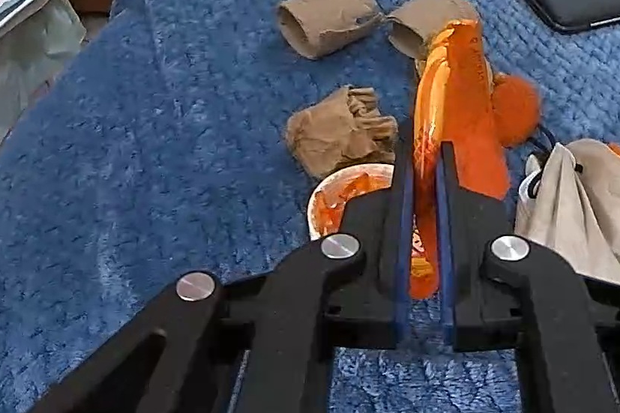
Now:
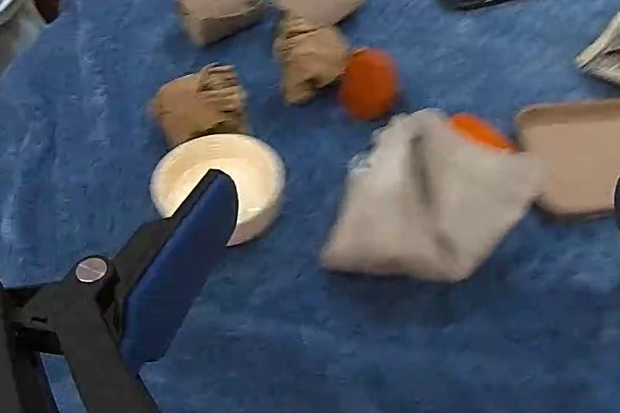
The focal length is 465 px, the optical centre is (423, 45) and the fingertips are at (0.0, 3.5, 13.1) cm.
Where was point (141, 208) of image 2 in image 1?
[283, 247]
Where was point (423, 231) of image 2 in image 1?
[607, 255]
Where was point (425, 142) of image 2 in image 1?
[590, 170]
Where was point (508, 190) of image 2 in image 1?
out of view
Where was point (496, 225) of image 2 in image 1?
out of view
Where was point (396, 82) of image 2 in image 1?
[539, 108]
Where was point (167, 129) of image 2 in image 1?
[310, 156]
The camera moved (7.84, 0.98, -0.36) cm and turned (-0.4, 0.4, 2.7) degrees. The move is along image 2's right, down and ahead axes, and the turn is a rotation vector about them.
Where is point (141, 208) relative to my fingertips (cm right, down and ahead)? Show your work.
Match in image 1: (283, 247)
Lens distortion: too large to triangulate
Depth by eye ≈ 18.3 cm
Right of the camera ≈ -13.5 cm
Down from the camera ≈ 7.9 cm
Offset = (right, down, depth) − fingertips = (-13.5, 7.9, 18.3) − (0.0, 3.5, 13.1) = (-13.5, 4.4, 5.2) cm
Between the fingers? no
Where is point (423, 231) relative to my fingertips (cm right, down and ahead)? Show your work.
Match in image 1: (607, 255)
Lens distortion: too large to triangulate
Depth by eye ≈ 17.0 cm
Right of the camera ≈ 0.0 cm
Down from the camera ≈ 7.2 cm
Offset = (right, down, depth) − fingertips = (0.0, 7.2, 17.0) − (0.0, 3.5, 13.1) = (0.0, 3.7, 3.9) cm
Between the fingers? no
